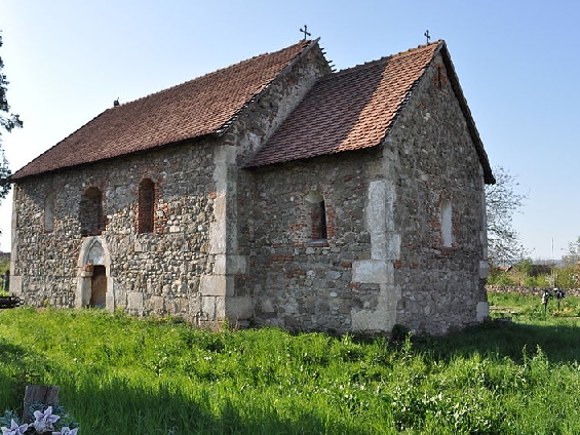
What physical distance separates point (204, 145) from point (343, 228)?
4.02m

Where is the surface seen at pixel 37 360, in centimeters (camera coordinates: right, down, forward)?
(-423, 240, 910)

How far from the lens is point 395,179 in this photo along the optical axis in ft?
37.2

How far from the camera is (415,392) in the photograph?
6875 millimetres

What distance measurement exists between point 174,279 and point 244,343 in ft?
12.4

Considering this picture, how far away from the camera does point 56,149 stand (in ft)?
63.9

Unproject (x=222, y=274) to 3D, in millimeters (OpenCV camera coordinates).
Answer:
(-1521, 1278, 12238)

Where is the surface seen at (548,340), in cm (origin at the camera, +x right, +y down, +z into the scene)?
(546, 259, 1161)

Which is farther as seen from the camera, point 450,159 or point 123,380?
point 450,159

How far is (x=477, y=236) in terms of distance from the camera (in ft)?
47.3

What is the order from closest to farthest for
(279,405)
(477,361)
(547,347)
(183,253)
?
(279,405)
(477,361)
(547,347)
(183,253)

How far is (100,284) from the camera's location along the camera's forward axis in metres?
16.2

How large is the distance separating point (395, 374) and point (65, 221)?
1223 centimetres

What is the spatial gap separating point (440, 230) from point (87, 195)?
405 inches

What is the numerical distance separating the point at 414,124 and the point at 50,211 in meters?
12.2

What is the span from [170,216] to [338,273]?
472 centimetres

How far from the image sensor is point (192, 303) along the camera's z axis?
42.0 ft

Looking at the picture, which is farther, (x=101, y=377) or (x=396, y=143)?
(x=396, y=143)

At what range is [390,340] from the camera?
10.6m

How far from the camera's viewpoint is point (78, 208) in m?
16.3

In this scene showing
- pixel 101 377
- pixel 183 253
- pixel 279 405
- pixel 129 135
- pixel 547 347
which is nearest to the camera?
pixel 279 405

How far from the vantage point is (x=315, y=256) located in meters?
11.7

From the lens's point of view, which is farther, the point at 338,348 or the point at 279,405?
the point at 338,348
